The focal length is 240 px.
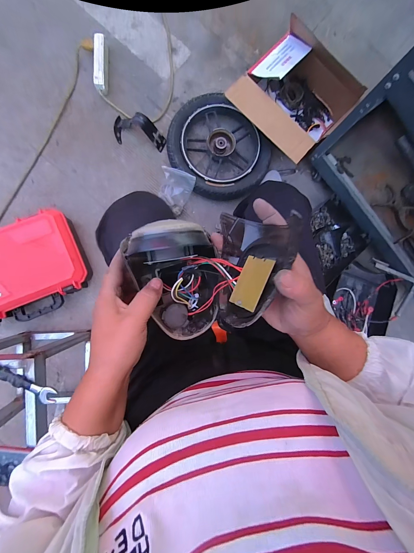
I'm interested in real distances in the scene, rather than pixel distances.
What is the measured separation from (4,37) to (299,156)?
1.099 m

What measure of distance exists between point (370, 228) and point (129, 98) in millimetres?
948

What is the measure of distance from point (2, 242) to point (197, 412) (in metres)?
0.799

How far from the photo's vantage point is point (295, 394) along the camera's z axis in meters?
0.218

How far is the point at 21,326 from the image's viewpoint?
2.643ft

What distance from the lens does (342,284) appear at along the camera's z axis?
2.974 feet

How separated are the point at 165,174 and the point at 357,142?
2.182ft

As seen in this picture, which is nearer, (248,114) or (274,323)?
(274,323)

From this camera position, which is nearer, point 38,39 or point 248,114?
point 248,114

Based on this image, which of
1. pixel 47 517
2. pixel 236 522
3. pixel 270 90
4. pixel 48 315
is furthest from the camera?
pixel 270 90

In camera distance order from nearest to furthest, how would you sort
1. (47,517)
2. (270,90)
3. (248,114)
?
(47,517) < (248,114) < (270,90)

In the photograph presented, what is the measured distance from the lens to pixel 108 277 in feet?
0.890

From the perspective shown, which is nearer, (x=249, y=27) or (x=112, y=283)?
(x=112, y=283)

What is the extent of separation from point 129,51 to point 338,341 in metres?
1.148

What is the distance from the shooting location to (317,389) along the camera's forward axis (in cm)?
22.3

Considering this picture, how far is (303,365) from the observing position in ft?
0.890

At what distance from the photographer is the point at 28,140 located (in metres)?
0.824

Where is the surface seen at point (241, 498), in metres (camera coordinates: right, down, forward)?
(0.023, 0.152, 0.164)

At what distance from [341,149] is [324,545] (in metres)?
0.989

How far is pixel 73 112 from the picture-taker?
84.4 cm

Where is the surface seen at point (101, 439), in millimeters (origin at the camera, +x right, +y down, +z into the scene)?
(-111, 171, 253)

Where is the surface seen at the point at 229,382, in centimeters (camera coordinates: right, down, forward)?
(2.7, 12.7, 28.8)

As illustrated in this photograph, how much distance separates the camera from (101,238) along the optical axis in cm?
44.6
